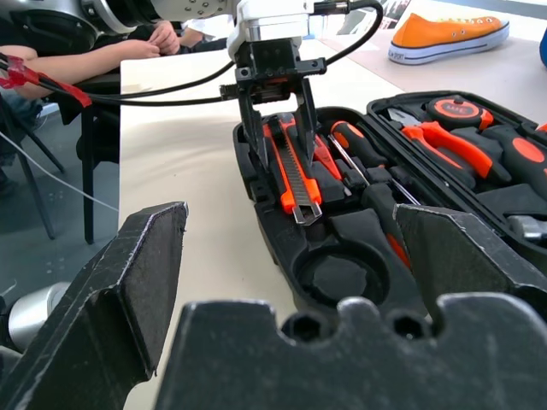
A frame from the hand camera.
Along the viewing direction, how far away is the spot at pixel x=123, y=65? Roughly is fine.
The spot at pixel x=123, y=65 sits about 620 mm away.
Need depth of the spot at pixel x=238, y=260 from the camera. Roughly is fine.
Close to 252 mm.
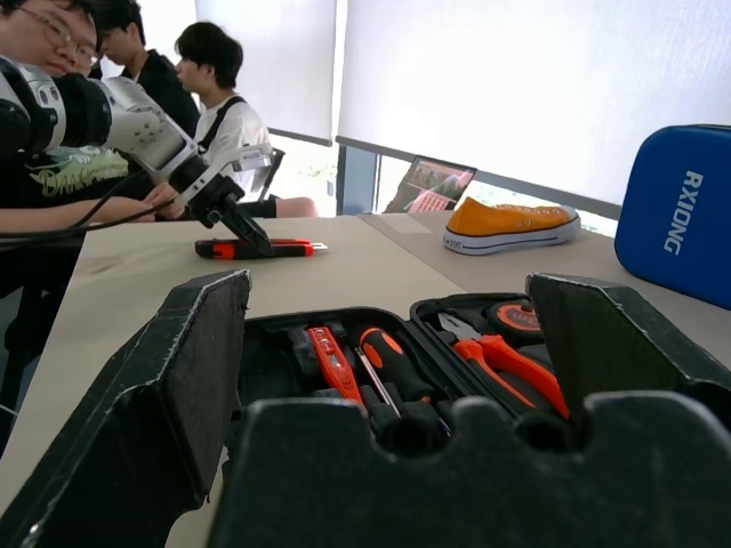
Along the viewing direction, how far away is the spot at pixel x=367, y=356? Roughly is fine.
The spot at pixel x=367, y=356 sits about 320 mm away.
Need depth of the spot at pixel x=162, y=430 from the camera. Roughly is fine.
Close to 60 mm.
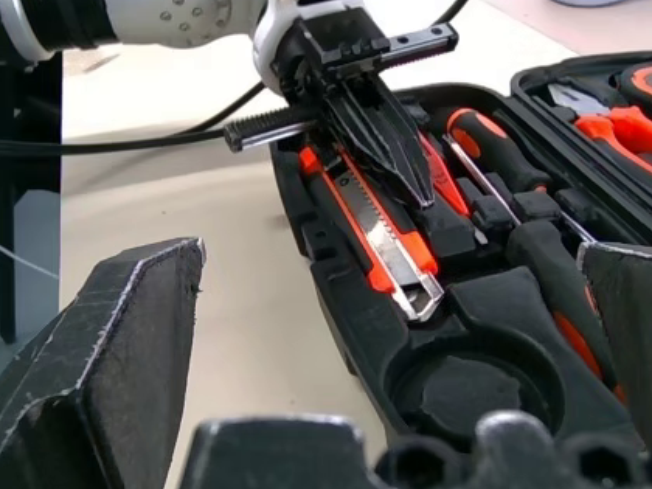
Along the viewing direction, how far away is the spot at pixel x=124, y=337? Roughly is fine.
The spot at pixel x=124, y=337 sits about 69 mm away.
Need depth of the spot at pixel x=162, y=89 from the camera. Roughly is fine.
Close to 463 mm.
